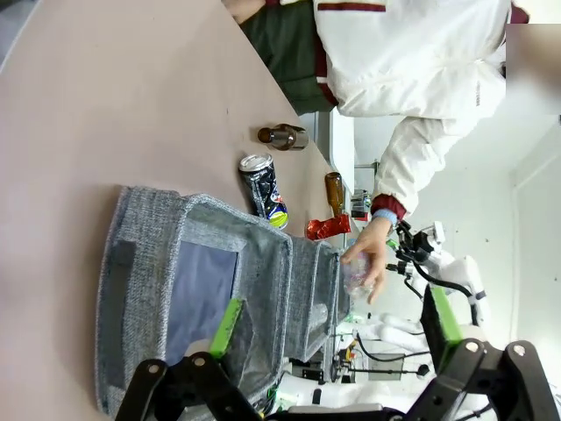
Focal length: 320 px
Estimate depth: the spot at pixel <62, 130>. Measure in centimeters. Roughly 21.1 cm from the viewpoint.
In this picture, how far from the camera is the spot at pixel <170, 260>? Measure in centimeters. Around 22.1 cm.
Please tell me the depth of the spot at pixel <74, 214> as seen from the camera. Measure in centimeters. The camera is 22.8 cm from the spot at pixel <74, 214>.
